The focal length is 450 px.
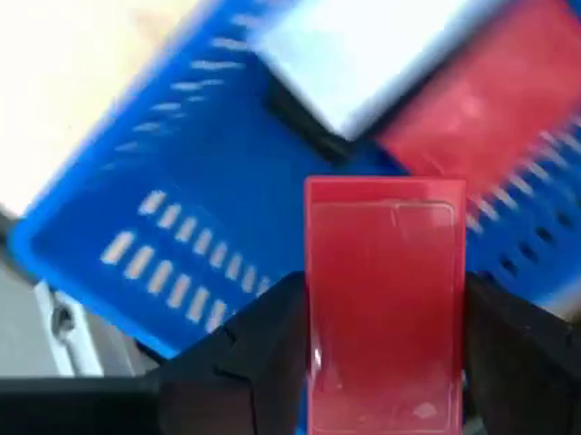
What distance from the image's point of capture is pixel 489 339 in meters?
0.079

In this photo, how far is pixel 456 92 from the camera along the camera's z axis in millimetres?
122

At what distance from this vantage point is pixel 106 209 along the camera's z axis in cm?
13.8

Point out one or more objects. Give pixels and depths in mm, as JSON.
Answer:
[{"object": "blue basket", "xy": [171, 240], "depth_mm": 154}, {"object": "red block", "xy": [385, 308], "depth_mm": 97}]

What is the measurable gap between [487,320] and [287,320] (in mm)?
38

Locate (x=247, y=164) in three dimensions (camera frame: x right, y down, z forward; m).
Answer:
(-0.015, -0.019, 0.159)

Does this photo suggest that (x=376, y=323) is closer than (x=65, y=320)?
Yes

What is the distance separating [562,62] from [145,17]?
0.126 m

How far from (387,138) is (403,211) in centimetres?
3.9

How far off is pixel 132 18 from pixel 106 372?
0.123 meters

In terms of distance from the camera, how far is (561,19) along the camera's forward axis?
113 millimetres

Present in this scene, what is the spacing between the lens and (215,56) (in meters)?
0.106

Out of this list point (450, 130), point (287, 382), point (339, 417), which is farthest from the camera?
point (450, 130)

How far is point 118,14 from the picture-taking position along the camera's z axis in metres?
0.143

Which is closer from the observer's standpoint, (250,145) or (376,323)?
(376,323)

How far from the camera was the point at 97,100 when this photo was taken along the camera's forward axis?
153mm

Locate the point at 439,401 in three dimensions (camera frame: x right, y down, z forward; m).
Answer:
(0.034, 0.043, 0.099)

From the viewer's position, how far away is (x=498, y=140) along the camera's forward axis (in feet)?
0.413
